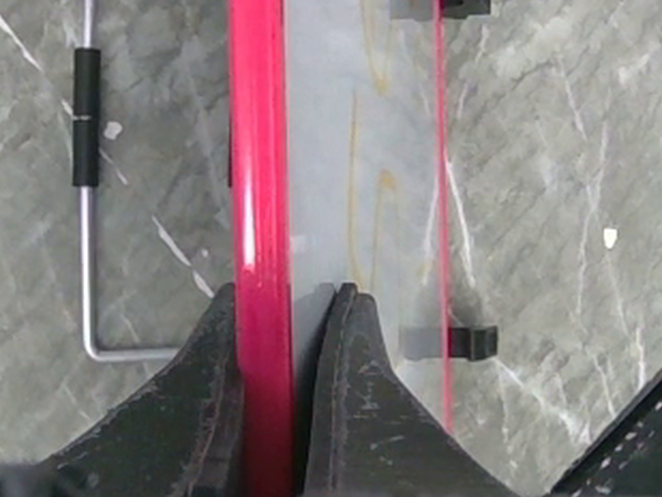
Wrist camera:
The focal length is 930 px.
What's the camera's distance to the surface at (215, 277) in inches? Roughly is fine.
Answer: 15 inches
Of the surface at (378, 483) and the surface at (558, 121), which sits deeper in the scene?
Answer: The surface at (558, 121)
Compare the surface at (318, 335) with the surface at (652, 142): which one is closer to the camera?
Answer: The surface at (318, 335)
Which is farther away in this picture, the surface at (635, 298) or the surface at (217, 41)?
Answer: The surface at (635, 298)
Straight-line distance, the surface at (215, 277) to the surface at (635, 298) in inches? Roughly is fine.
Answer: 8 inches
